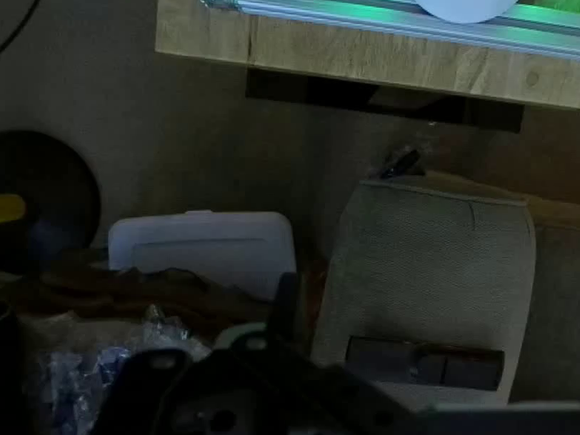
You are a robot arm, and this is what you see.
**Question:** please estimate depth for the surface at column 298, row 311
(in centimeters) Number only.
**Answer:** 13.5

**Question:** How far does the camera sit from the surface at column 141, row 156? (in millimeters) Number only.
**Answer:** 1329

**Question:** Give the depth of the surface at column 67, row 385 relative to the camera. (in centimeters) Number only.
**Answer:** 76.2

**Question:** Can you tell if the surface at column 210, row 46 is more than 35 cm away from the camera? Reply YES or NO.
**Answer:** YES

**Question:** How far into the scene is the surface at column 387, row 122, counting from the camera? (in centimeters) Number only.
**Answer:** 122.9

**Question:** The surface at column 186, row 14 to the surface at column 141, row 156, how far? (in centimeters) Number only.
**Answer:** 79.8

